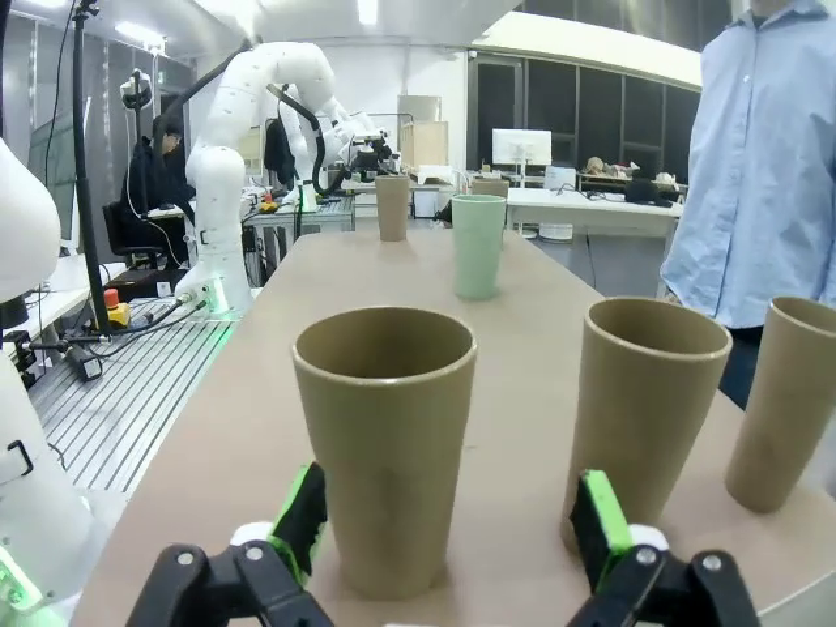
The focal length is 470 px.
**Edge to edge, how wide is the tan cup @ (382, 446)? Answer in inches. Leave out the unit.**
2.8

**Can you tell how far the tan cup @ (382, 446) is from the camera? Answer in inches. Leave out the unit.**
7.6

